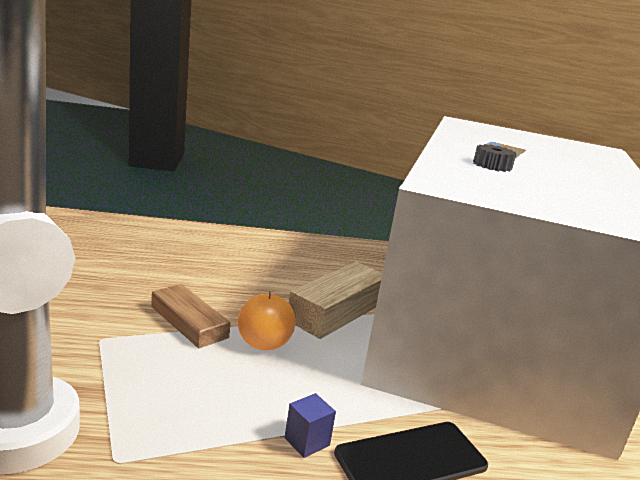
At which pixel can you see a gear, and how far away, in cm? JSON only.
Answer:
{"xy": [494, 158], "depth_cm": 73.7}

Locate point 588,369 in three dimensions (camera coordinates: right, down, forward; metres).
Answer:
(0.280, 0.135, 0.631)

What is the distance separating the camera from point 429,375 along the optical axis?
687 mm

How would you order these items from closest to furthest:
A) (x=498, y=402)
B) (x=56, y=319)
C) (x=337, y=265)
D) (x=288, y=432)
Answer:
1. (x=288, y=432)
2. (x=498, y=402)
3. (x=56, y=319)
4. (x=337, y=265)

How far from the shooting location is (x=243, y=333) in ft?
2.414

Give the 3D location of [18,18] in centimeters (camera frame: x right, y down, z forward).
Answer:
(-20.7, -15.2, 41.4)

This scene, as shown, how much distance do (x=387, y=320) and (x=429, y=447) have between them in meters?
0.140

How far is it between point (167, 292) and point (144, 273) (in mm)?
116

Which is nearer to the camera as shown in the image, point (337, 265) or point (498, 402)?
point (498, 402)

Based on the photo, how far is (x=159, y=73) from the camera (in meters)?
3.427

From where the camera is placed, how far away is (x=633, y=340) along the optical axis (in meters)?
0.607

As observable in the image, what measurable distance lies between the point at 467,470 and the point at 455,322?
0.150m

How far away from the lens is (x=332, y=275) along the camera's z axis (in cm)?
87.1

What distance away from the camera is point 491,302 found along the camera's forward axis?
636 millimetres

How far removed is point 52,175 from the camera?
3.320 meters

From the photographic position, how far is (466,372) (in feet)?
2.206

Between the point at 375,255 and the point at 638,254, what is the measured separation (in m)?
0.543

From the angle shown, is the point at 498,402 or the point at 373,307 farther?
the point at 373,307
